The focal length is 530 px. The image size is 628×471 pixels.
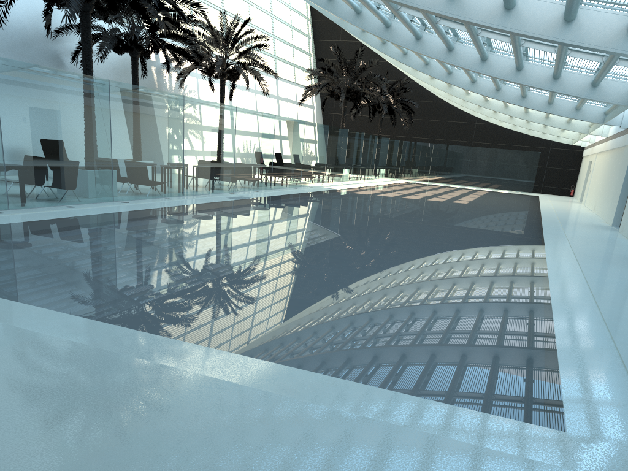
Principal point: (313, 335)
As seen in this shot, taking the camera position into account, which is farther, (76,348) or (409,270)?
(409,270)

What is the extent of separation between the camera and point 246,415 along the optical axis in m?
3.34

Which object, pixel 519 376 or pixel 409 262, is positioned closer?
pixel 519 376

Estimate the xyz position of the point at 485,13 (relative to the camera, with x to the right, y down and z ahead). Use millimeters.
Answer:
(2838, -5319, 8853)

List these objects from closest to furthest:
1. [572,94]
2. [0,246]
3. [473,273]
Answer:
1. [0,246]
2. [473,273]
3. [572,94]

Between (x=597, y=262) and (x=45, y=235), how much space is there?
9.87 metres

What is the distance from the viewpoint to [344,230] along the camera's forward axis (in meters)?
11.8

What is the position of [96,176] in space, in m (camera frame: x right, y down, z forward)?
(-4.90, -3.57, 12.04)

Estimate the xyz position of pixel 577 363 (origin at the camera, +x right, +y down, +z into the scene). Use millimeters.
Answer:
(2404, 259, 4879)

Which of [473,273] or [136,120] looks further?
[136,120]

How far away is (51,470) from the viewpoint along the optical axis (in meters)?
2.63

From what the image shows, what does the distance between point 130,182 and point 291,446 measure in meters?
11.8

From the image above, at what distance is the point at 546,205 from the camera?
26.1 meters

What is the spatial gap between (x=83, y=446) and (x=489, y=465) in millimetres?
2231

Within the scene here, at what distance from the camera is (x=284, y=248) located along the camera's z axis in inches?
360

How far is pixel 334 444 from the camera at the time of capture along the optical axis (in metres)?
3.09

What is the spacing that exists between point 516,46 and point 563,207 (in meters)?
15.5

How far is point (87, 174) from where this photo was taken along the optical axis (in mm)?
11786

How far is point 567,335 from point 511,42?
27.4 ft

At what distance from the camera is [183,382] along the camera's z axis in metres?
3.70

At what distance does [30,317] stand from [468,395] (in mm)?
3809

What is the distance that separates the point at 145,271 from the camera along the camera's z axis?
6772mm

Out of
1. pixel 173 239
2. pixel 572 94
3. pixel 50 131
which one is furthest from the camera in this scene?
pixel 572 94
